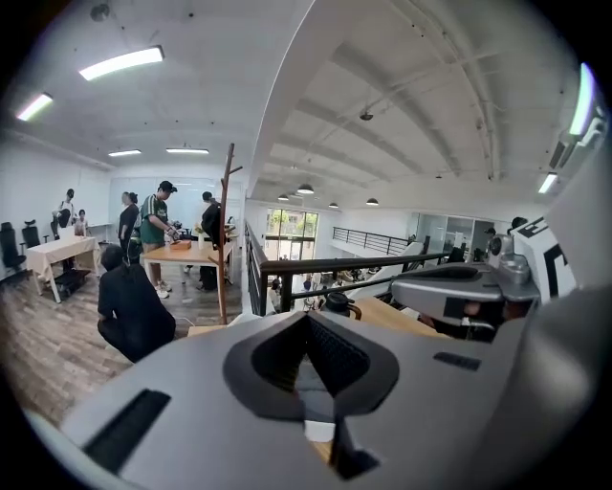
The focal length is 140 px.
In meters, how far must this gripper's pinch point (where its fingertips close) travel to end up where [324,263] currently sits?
0.870

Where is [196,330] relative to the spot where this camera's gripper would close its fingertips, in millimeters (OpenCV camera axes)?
(-498, 341, 383)

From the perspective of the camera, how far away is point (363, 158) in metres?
4.169

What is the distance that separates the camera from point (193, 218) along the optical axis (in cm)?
383.3

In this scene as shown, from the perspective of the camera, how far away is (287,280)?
2.772 feet

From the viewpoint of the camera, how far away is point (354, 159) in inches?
171.95

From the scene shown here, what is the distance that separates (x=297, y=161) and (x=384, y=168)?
321.2 cm

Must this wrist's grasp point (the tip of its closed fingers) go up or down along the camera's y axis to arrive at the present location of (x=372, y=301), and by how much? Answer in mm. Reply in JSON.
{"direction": "down", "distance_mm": 394}

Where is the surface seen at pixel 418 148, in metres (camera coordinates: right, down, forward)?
(3.059, -2.567, 2.927)

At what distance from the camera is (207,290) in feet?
6.891

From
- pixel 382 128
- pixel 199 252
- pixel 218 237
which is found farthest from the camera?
pixel 382 128

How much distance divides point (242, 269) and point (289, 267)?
250.4 centimetres

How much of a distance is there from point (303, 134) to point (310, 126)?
1.275ft

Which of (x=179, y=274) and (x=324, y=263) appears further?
(x=179, y=274)

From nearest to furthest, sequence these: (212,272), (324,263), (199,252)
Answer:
(324,263) < (199,252) < (212,272)

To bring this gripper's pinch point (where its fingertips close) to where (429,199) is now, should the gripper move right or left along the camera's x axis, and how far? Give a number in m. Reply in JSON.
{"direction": "right", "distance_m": 4.661}

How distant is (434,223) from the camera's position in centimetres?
470.3

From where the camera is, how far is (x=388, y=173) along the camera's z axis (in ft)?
16.223

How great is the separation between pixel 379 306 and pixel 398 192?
19.161 ft

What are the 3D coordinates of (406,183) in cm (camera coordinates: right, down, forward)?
(402.9, -238.4, 485.3)

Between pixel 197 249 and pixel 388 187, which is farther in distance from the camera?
pixel 388 187

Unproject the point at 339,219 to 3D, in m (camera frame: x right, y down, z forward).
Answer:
(1.675, -1.150, 7.009)

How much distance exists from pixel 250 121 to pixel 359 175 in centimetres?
425.1

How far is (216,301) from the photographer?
1.865 meters

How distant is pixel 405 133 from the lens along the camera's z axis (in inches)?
98.89

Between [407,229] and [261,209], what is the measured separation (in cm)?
616.1
